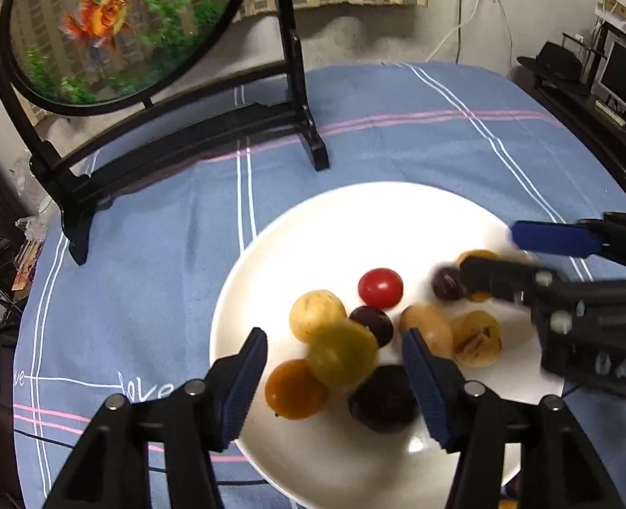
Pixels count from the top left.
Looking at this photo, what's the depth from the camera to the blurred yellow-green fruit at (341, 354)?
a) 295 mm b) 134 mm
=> b)
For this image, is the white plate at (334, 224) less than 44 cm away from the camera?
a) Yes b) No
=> a)
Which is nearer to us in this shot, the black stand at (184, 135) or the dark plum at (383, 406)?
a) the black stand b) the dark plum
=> b)
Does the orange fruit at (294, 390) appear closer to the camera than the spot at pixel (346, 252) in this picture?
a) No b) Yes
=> b)
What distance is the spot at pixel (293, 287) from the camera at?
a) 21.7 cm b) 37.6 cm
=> a)
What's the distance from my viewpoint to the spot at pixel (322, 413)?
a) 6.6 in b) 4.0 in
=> a)
